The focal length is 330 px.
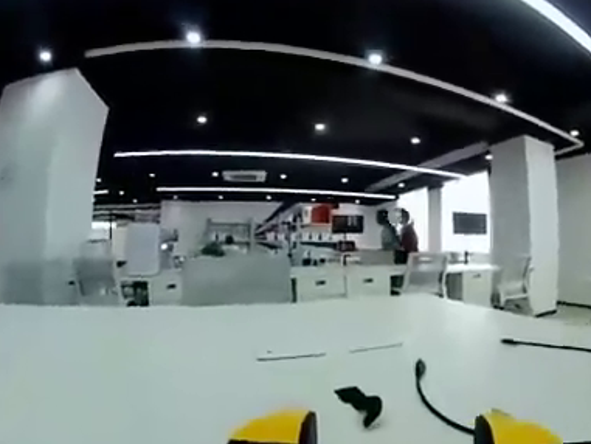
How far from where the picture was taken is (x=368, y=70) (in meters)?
3.174

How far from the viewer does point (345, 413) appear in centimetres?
34.3

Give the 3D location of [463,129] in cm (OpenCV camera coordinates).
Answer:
(236.7, -142.9, 424.1)

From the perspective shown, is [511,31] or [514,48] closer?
[511,31]

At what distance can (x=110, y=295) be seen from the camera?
2.231m

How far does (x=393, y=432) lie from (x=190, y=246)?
249.54 inches

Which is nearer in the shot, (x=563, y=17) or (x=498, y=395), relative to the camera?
(x=498, y=395)

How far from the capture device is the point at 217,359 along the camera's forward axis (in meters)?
0.565

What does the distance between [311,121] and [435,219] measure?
3.118 meters

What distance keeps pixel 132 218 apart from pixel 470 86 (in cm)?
622.0

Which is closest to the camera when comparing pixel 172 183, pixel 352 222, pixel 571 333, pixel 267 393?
pixel 267 393

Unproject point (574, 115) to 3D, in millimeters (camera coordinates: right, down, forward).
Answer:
(3416, -1543, 2921)

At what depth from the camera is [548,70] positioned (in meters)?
2.333

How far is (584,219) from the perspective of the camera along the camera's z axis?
3.665 metres

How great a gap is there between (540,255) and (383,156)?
321.4 centimetres

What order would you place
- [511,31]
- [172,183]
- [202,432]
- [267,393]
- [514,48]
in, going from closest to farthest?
1. [202,432]
2. [267,393]
3. [511,31]
4. [514,48]
5. [172,183]

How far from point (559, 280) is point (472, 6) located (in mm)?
4614

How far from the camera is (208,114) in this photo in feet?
13.945

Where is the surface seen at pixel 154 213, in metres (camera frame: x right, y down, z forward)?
(-2.897, -0.234, 6.225)

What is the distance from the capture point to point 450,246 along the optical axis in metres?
5.659

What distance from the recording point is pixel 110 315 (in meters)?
0.924

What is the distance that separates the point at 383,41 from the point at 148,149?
4237 mm

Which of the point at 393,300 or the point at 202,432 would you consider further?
the point at 393,300
